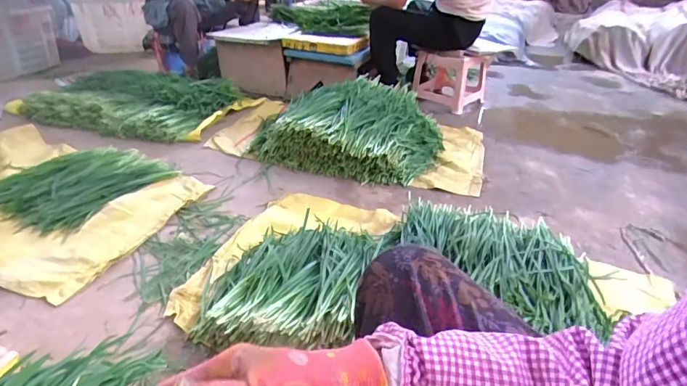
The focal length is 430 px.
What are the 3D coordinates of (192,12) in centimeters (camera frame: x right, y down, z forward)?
(-65.8, -78.5, 188.8)

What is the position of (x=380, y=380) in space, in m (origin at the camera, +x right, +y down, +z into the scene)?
(0.023, 0.115, 0.267)

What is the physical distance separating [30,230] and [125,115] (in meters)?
0.649

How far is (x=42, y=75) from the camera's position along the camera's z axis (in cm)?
229.5

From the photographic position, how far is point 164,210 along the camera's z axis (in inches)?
46.71

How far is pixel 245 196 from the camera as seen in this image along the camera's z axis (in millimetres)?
1276

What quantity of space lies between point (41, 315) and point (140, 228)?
0.301 meters

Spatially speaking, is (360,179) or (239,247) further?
(360,179)

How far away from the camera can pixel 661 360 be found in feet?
0.817

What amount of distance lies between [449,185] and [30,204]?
120.5 centimetres

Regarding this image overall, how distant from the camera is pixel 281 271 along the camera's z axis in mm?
848

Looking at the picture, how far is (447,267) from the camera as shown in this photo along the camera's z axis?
45.4cm

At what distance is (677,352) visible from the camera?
0.241m

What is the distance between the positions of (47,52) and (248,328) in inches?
92.64

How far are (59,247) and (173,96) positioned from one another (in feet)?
2.586

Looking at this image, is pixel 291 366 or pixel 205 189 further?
pixel 205 189

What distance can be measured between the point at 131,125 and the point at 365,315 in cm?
146.2

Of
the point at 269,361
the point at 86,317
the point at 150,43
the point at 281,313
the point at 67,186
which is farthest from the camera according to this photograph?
the point at 150,43

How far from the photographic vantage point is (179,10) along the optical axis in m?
1.909

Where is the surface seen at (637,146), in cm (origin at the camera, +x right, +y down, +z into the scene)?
(114.6, -18.2, 168.9)

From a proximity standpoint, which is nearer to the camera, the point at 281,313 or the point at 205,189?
the point at 281,313

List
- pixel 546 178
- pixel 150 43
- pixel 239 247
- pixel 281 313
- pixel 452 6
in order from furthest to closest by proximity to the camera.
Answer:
pixel 150 43
pixel 452 6
pixel 546 178
pixel 239 247
pixel 281 313

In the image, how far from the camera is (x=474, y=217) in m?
1.062
